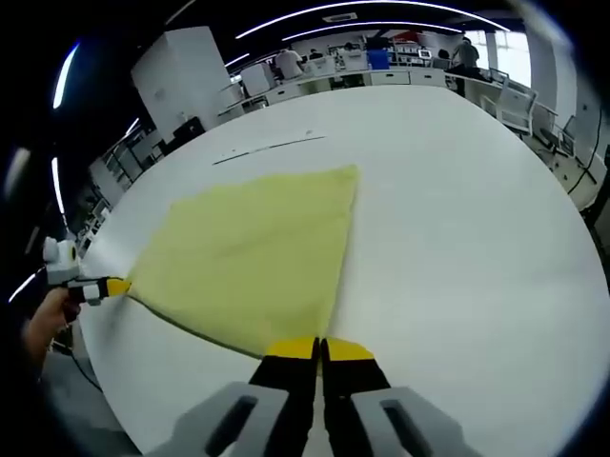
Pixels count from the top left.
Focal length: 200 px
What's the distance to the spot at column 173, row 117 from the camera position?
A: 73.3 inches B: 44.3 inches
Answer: A: 73.3 inches
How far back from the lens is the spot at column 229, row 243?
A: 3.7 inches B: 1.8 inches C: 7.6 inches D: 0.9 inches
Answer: C: 7.6 inches
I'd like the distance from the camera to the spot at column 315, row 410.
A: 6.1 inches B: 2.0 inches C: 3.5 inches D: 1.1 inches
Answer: C: 3.5 inches
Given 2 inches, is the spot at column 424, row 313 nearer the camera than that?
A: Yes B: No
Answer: B: No
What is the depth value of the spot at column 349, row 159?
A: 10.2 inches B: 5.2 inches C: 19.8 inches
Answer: A: 10.2 inches
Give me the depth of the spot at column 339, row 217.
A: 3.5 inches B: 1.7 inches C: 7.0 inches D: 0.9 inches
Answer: C: 7.0 inches
